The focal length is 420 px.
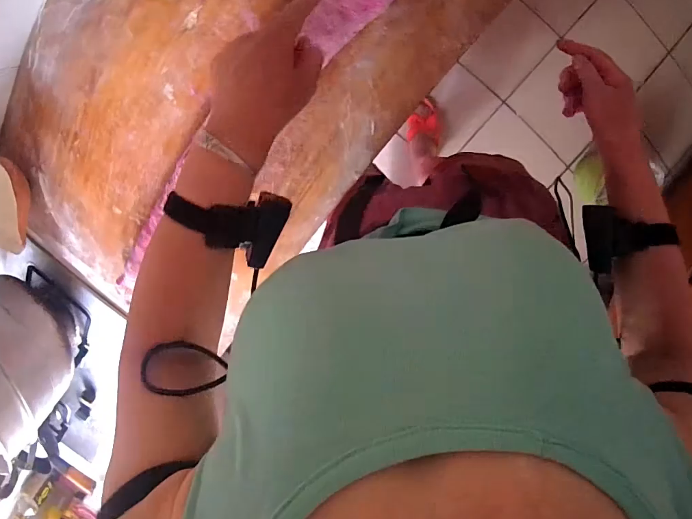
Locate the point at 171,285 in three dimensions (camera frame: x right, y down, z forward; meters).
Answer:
(-0.145, 0.020, 0.330)

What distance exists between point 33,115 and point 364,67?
1.783 feet

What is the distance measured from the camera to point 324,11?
39.7cm

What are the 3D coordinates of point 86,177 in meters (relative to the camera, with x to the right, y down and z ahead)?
(-0.411, -0.141, 0.573)

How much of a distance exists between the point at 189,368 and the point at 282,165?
28.4 centimetres

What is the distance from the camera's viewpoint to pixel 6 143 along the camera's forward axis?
55.9 cm

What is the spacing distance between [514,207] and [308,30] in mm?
287

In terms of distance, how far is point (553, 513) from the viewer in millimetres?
137

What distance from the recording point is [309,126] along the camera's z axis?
489mm

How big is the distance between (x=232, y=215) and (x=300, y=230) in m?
0.218

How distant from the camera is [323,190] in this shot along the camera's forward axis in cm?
53.0

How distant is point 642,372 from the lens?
1.054 feet

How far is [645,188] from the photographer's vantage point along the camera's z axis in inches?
13.56

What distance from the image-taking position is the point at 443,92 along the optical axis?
4.085ft

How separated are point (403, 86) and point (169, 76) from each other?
30.3 centimetres

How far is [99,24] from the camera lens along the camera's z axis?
1.503 ft

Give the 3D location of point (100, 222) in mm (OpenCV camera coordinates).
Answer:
(-399, -69, 602)
